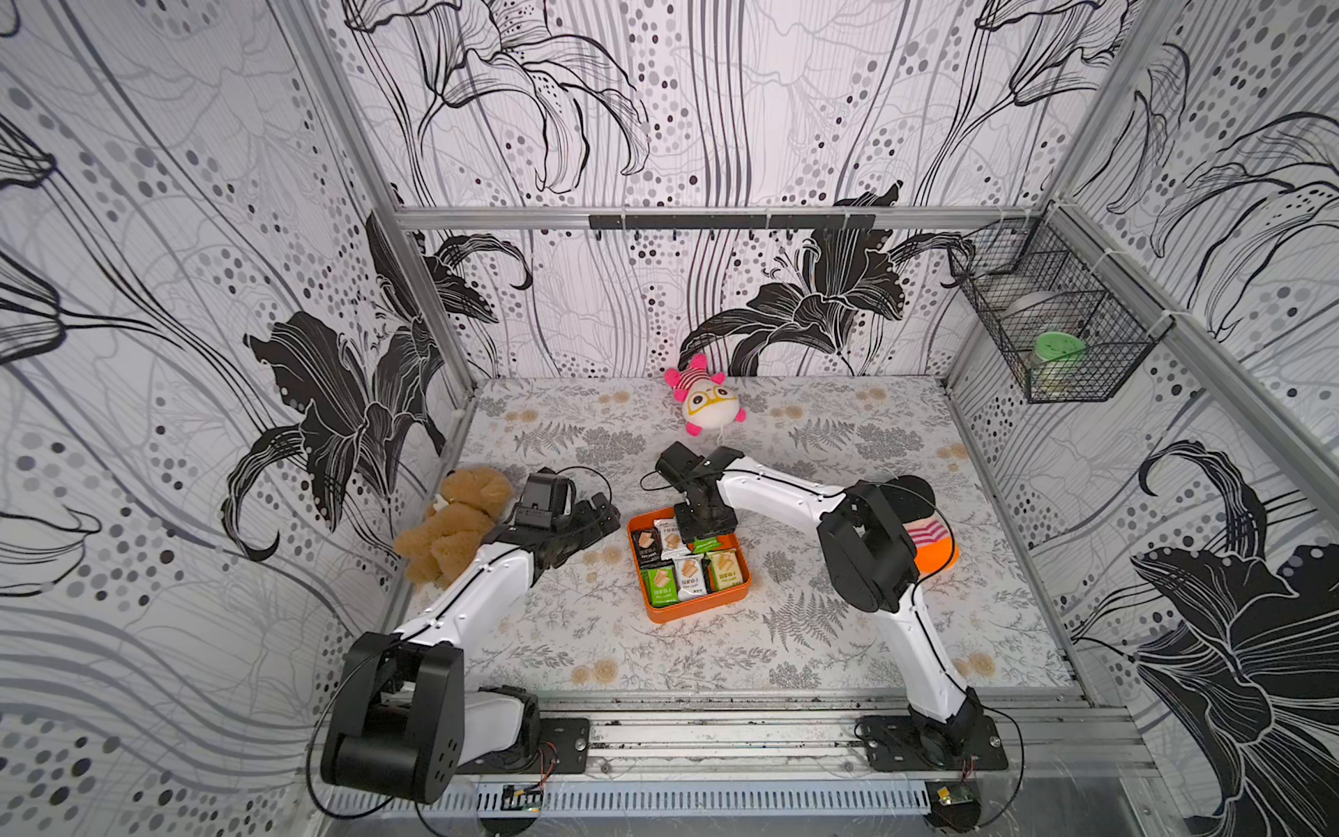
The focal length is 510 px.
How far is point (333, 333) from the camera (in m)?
0.80
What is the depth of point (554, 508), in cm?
71.0
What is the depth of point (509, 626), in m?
0.87
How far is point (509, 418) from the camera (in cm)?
117.5
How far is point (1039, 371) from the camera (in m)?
0.83
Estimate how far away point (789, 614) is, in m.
0.88
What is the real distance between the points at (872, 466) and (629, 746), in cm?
69.9
